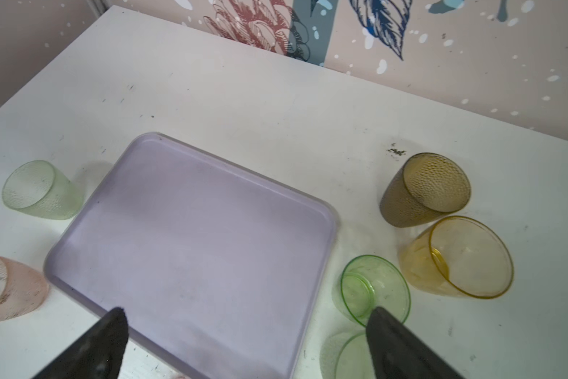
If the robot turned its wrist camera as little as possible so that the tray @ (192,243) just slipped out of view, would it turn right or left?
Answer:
Right.
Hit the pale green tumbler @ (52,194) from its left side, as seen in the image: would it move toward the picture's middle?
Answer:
Yes.
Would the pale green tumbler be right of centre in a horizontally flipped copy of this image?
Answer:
Yes.
